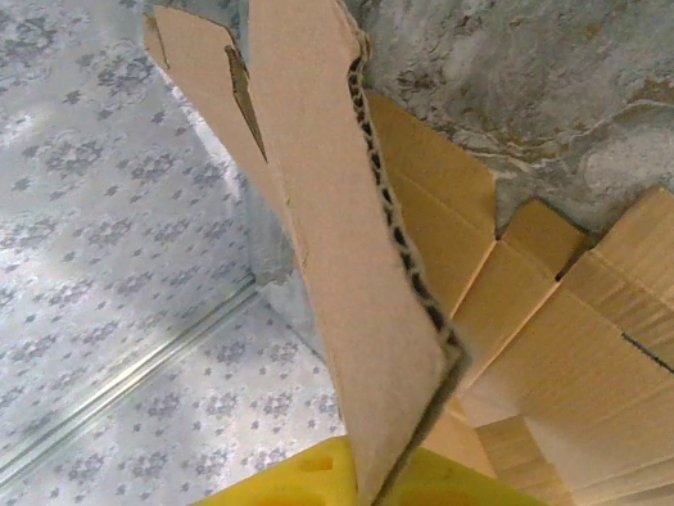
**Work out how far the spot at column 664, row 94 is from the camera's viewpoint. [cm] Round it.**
22

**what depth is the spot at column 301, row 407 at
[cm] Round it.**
79

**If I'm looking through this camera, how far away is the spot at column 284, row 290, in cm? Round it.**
74

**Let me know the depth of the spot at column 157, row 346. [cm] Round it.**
79

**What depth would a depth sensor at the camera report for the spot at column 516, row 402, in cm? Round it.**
45

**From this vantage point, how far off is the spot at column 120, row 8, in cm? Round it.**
38

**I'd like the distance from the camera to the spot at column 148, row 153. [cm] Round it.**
50

